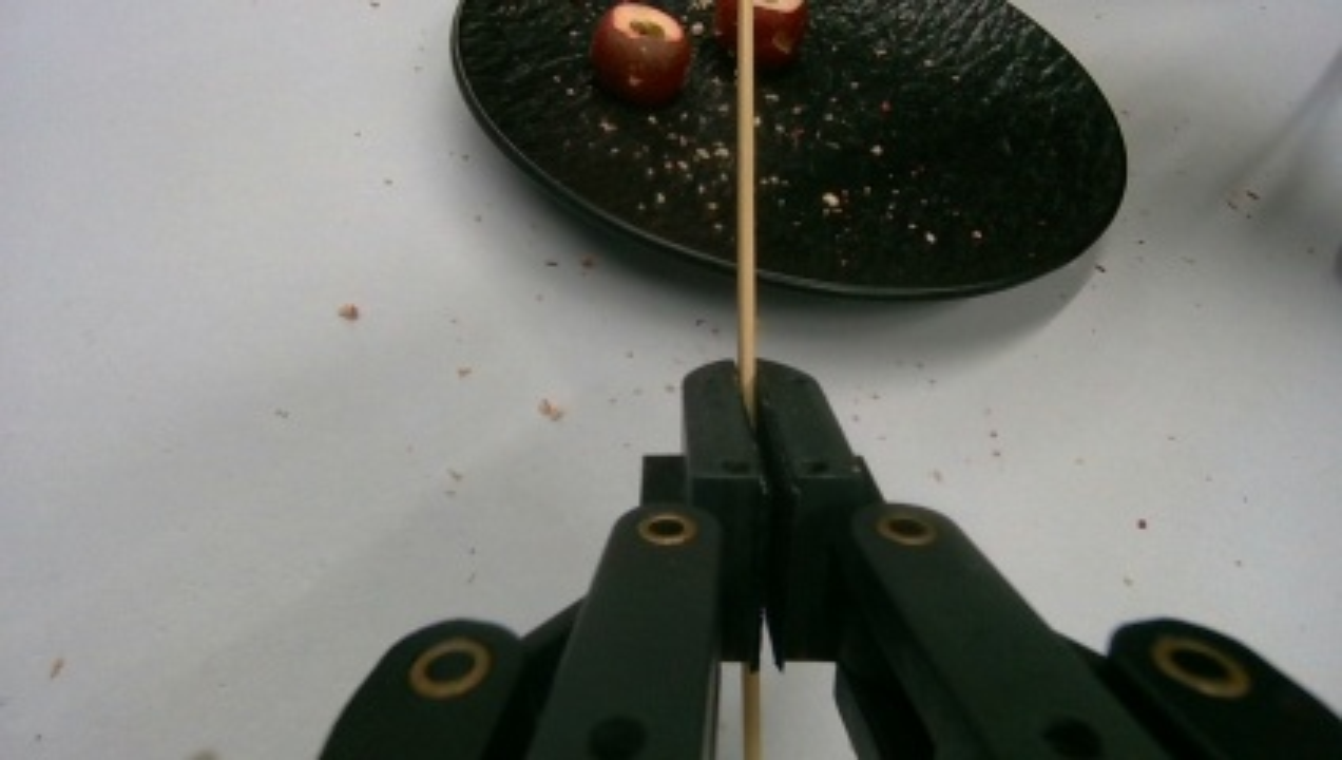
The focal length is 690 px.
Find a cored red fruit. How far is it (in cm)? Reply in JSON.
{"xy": [640, 39], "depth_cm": 19.9}
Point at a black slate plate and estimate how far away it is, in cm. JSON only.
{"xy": [944, 163], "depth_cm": 21.2}
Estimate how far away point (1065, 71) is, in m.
0.23
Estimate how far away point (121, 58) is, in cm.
20.5
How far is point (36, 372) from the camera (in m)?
0.14
